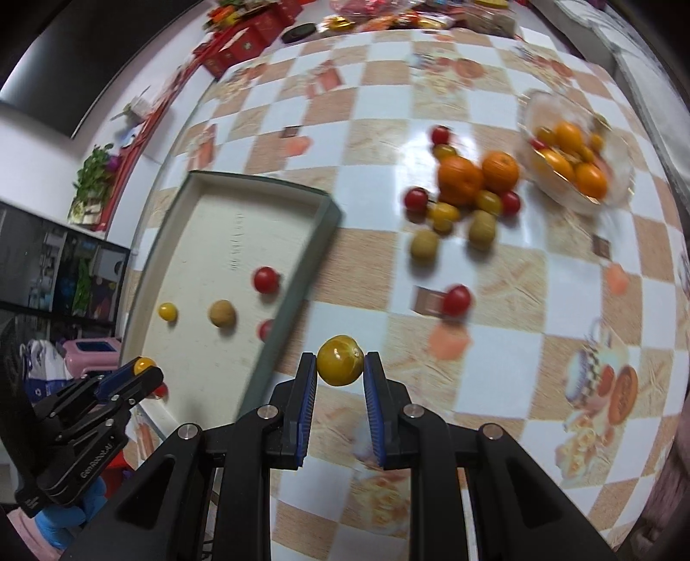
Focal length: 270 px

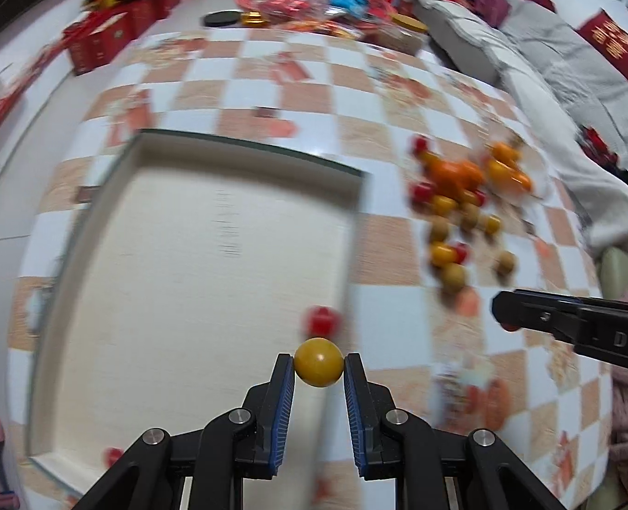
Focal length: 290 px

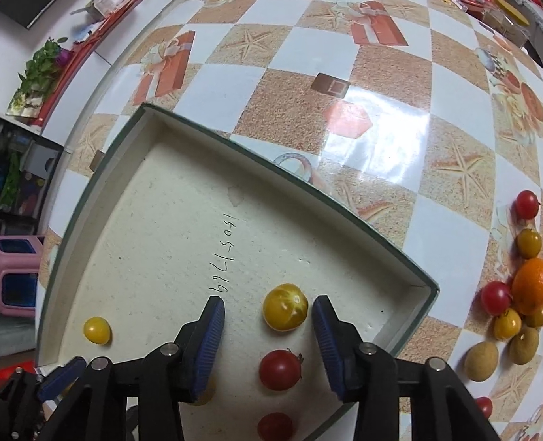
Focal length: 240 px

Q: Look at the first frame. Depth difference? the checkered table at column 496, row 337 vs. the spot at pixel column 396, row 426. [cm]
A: 10.1
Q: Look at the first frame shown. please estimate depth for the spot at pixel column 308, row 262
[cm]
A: 20.3
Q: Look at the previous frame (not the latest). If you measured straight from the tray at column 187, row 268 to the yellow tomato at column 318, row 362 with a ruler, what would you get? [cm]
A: 13.4
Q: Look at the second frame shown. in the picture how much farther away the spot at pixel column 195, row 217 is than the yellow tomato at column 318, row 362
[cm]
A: 10.6
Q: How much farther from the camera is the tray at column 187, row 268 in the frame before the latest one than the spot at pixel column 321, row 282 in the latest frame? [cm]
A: 6.9
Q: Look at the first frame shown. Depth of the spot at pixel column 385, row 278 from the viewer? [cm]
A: 20.5
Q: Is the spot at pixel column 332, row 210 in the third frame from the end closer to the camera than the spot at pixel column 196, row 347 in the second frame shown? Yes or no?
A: no
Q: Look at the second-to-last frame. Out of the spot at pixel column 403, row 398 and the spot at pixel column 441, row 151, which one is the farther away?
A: spot at pixel column 441, row 151
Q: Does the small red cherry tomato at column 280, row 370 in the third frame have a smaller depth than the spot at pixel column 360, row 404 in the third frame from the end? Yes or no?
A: yes
